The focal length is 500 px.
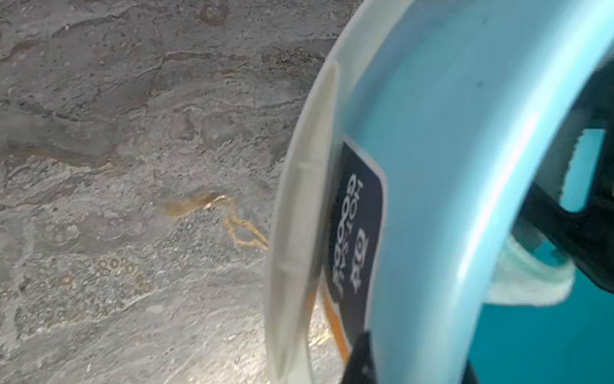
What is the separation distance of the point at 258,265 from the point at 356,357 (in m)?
0.18

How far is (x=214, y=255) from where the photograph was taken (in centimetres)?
26.4

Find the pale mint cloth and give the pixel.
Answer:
(527, 286)

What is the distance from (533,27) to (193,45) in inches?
8.23

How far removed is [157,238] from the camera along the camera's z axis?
261 mm

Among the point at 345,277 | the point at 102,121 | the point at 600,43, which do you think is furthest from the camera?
the point at 102,121

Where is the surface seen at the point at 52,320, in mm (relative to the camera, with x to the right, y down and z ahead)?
(-107, 49, 263)

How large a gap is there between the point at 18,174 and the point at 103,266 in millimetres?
52

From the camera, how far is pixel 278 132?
259mm

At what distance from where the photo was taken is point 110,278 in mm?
262

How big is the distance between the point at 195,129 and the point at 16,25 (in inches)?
3.36

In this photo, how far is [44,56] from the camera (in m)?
0.25

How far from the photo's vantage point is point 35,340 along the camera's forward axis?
263 millimetres

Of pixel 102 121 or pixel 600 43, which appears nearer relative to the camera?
pixel 600 43

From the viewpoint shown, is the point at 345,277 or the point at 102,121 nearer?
the point at 345,277

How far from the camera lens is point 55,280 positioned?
260 mm

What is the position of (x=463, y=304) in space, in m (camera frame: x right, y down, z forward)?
(0.022, 0.014, 0.069)

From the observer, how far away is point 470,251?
6.7 centimetres
